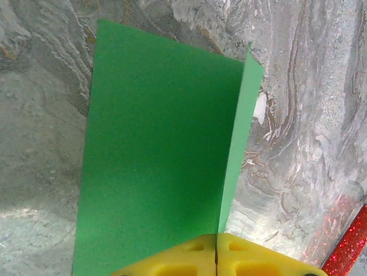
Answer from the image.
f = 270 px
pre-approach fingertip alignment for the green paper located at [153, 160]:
Left: 2.3 cm, up: 2.3 cm.
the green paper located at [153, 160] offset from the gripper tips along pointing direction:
2.1 cm.
